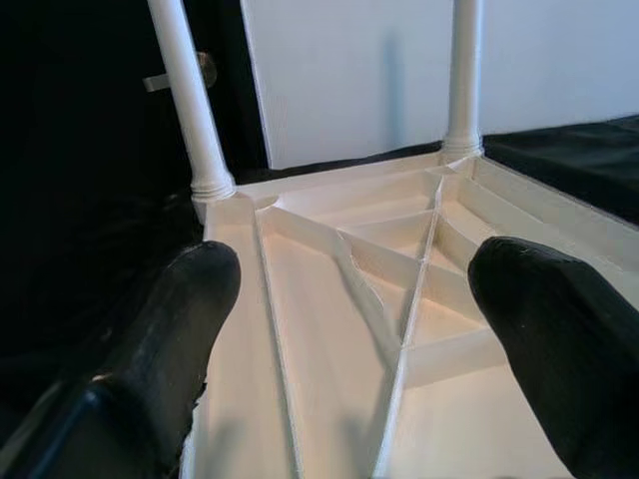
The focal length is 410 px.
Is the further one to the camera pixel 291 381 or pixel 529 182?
pixel 529 182

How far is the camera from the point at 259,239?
0.400 meters

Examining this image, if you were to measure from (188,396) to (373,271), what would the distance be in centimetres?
25.7

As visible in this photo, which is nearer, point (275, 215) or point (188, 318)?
point (188, 318)

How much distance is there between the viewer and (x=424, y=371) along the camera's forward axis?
0.217 meters

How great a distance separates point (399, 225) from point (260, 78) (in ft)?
1.196

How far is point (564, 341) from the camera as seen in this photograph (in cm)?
6.9

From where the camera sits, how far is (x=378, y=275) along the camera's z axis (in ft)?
1.037

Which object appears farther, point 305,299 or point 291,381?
point 305,299

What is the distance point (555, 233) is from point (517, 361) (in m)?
0.311

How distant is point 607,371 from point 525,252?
1.16 inches

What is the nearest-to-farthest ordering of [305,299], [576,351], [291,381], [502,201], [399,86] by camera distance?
1. [576,351]
2. [291,381]
3. [305,299]
4. [502,201]
5. [399,86]

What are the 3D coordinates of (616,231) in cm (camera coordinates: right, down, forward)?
(23.8, -0.5, 33.0)

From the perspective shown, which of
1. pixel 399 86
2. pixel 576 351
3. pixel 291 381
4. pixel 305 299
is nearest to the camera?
pixel 576 351

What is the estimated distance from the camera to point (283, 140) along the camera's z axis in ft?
2.108

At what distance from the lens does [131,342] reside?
0.061 m

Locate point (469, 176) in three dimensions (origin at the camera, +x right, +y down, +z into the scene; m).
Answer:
(0.174, -0.073, 0.486)

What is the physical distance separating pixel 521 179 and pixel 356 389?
1.035 ft

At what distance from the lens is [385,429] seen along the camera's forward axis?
0.190 m

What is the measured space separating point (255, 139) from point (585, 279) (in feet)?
2.018

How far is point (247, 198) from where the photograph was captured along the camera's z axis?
449 mm

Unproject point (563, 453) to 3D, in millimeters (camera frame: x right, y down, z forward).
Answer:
(42, 38, 70)

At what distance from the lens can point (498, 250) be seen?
0.305 ft
